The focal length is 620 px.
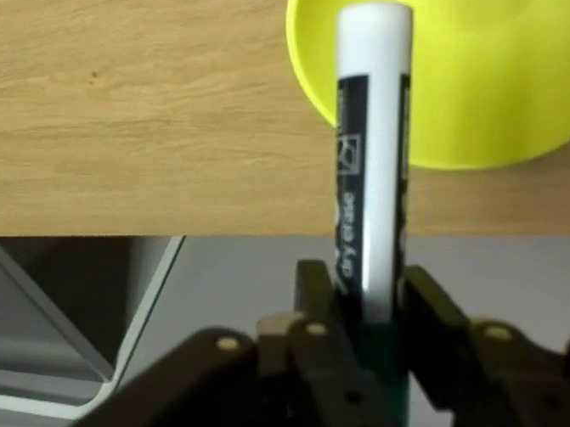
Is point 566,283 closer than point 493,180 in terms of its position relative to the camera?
No

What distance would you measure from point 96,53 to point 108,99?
0.044 m

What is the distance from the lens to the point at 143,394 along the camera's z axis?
10.0 centimetres

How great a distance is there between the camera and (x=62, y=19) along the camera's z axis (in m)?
0.455

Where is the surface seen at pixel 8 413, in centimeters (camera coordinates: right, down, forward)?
(-47.3, 34.2, 101.6)

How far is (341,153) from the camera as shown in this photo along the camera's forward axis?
0.152m

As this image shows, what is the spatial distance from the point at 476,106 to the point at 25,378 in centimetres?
93.9

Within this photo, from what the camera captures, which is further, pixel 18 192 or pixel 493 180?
pixel 18 192

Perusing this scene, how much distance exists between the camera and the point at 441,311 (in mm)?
144

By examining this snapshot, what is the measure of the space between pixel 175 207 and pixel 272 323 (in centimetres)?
46.8

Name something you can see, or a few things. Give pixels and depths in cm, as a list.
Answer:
- marker [369,161]: 14.7 cm

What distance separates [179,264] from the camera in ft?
3.766

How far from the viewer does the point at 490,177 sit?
1.553 ft

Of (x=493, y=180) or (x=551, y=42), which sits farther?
(x=493, y=180)

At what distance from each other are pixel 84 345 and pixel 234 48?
0.621 metres

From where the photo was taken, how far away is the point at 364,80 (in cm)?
14.7

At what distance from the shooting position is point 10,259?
0.769m

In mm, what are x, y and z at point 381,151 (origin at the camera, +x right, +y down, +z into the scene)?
(22, -14, 147)
